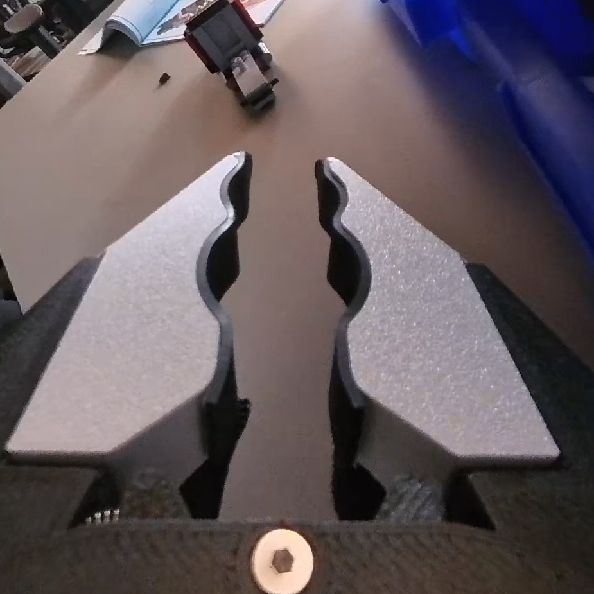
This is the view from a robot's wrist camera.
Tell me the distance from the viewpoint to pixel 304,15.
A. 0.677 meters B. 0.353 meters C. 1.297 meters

B. 0.353 meters

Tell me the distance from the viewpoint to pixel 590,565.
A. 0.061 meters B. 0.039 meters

A. 0.061 meters

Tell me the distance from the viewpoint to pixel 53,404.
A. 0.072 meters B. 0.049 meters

A. 0.072 meters

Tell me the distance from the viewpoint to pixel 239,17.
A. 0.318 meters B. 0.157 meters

A. 0.318 meters

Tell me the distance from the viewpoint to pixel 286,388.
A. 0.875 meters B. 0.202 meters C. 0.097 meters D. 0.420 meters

B. 0.202 meters

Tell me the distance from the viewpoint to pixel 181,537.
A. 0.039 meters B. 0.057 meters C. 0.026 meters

B. 0.057 meters

